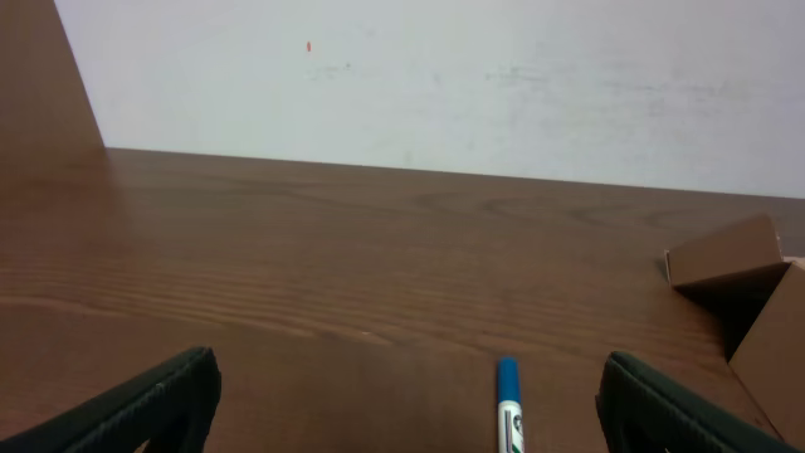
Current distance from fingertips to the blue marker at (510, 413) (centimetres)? 19.5
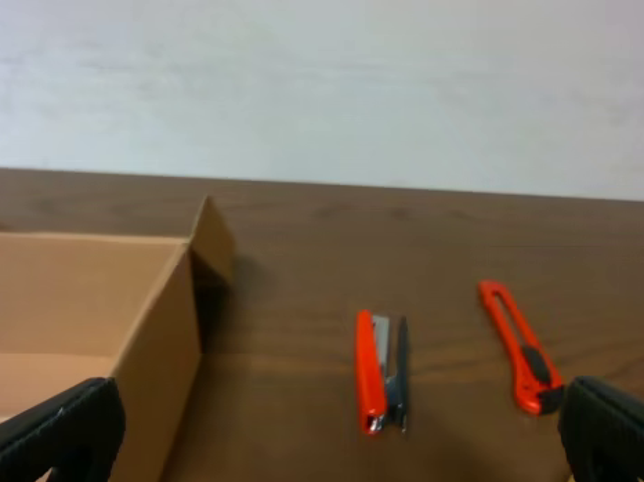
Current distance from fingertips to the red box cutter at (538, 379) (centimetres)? 26.7
